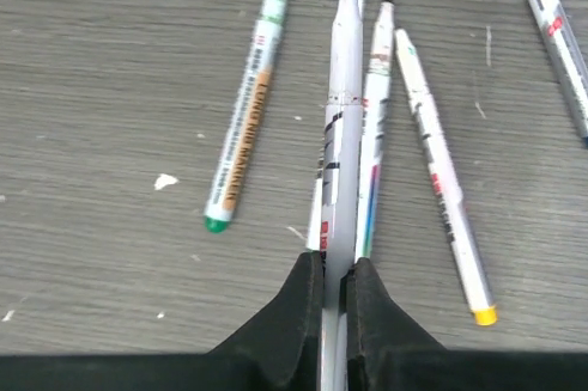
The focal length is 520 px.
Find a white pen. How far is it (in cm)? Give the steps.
Position in the image: (419, 96)
Opposite edges: (401, 29), (486, 324)
Span in pixels = sqrt((486 - 401)^2 + (324 - 29)^2) = 307 px
Physical span: about 12.7 cm
Depth = focal length * physical span / span in pixels = 520 * 12.7 / 307 = 21.5 cm
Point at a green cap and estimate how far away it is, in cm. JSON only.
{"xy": [214, 225], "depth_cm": 22.4}
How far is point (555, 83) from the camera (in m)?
0.21
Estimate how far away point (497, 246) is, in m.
0.22
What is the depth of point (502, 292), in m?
0.22
